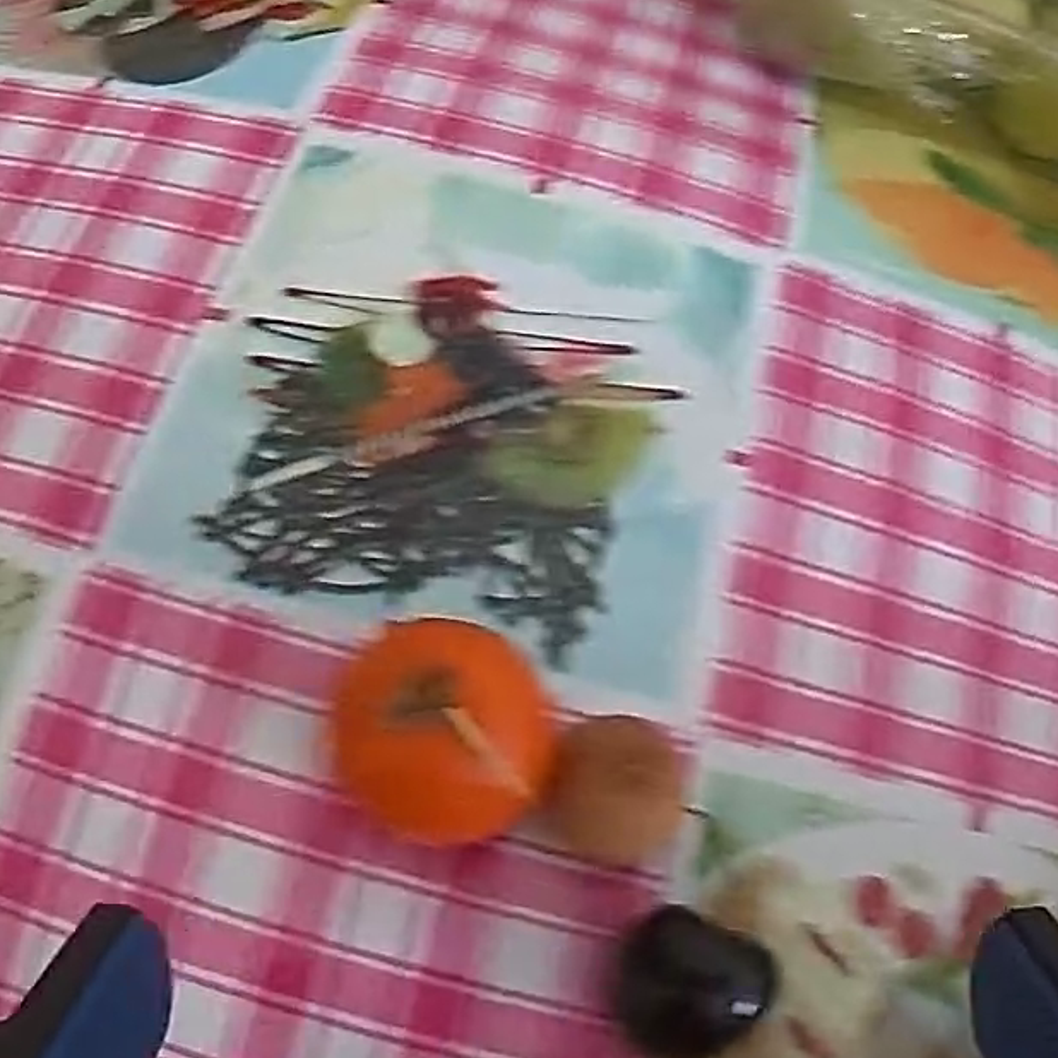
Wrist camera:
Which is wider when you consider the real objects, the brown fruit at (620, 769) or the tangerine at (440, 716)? the tangerine
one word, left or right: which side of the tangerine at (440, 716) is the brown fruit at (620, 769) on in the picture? right
